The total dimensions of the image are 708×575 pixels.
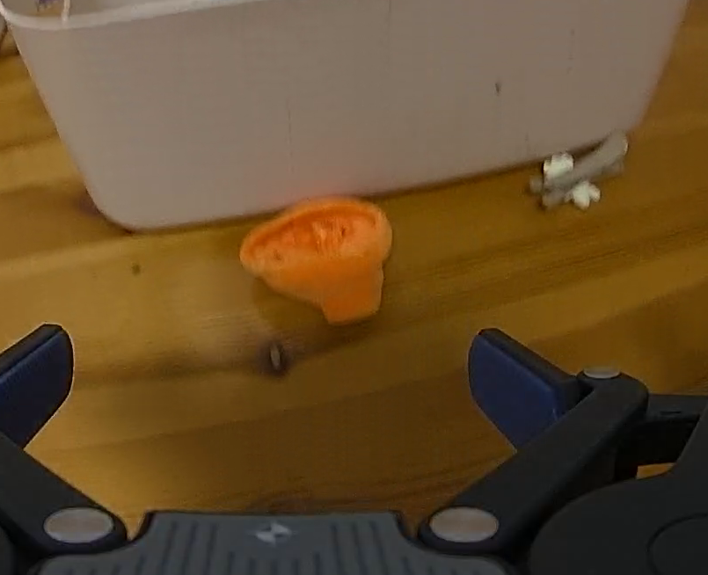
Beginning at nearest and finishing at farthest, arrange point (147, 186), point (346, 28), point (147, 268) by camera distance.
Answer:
point (346, 28)
point (147, 186)
point (147, 268)

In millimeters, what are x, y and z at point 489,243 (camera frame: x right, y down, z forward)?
(57, -17, 274)

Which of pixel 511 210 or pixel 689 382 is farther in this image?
pixel 511 210

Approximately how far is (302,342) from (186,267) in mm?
61

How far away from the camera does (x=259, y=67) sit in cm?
19.9

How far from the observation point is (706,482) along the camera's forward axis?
0.224ft

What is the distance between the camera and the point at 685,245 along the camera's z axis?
27.1 centimetres

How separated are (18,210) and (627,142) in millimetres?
291

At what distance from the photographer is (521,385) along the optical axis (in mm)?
122

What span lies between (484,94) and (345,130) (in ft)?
0.18

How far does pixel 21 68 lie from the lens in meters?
0.35

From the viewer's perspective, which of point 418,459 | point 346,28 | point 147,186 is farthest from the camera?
point 147,186

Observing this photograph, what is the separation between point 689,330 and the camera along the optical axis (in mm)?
246

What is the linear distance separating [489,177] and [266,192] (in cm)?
10.5

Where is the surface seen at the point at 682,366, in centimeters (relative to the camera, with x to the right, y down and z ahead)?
(13.0, 3.5, 23.7)

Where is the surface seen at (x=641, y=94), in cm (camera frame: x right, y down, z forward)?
(13.3, -8.2, 27.0)

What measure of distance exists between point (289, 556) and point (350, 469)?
162 millimetres

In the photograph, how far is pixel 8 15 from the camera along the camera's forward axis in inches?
6.91

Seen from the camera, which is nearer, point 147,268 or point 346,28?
point 346,28

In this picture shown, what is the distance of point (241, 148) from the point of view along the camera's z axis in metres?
0.23

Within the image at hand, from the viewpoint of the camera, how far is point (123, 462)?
218mm

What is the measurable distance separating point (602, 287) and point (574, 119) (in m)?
0.07
